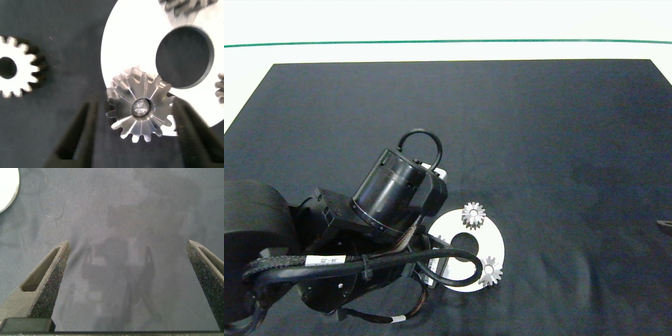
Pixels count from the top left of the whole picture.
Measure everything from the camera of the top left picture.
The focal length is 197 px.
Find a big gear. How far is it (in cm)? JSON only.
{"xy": [137, 109], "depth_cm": 13.1}
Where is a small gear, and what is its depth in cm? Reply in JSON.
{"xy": [6, 65], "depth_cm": 13.8}
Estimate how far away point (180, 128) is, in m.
0.105
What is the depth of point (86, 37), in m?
0.154
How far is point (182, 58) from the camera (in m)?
0.168
